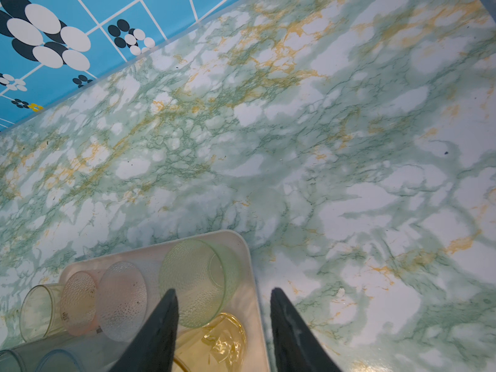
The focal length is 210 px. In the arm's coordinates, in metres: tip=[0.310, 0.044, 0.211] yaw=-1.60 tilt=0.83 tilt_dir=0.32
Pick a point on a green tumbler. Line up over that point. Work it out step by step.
Green tumbler: pixel (199, 283)
Going straight down, the gripper lands at: (274, 265)
Error right in the picture ≈ -0.062 m
Error up in the picture ≈ -0.010 m
Picture right, in the arm's axes = (cos(yaw), sin(yaw)) = (cos(-1.60), sin(-1.60)) = (-0.029, -1.000)
Picture up, in the arm's axes = (-sin(yaw), cos(yaw)) = (1.000, -0.029)
Move = error right · picture right + error up · picture up = -0.062 · (-0.029, -1.000) + (-0.010) · (1.000, -0.029) = (-0.008, 0.062) m
Goal = tip + move = (0.310, 0.044) + (-0.008, 0.062) = (0.302, 0.106) m
Distance to move = √((-0.008)² + 0.062²) = 0.063 m
Already lined up (within 0.02 m)? 0.063 ≥ 0.02, so no
